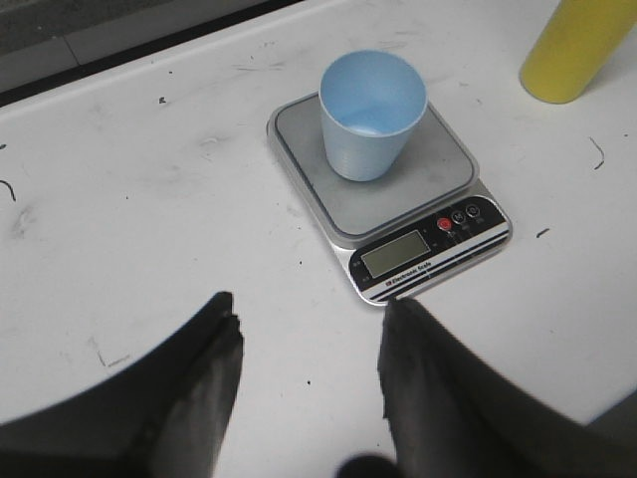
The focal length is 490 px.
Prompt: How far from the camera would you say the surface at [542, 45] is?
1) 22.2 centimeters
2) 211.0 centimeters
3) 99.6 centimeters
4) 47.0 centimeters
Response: 4)

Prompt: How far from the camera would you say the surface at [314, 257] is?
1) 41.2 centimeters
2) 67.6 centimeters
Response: 1)

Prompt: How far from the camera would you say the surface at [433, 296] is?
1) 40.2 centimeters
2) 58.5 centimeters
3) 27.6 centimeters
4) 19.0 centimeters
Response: 1)

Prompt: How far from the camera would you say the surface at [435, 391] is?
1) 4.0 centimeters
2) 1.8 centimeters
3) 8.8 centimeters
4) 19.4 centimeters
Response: 3)

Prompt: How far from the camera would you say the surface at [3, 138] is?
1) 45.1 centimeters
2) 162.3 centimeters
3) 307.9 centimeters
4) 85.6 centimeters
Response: 1)

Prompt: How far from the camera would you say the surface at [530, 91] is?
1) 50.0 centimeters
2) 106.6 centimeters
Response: 1)

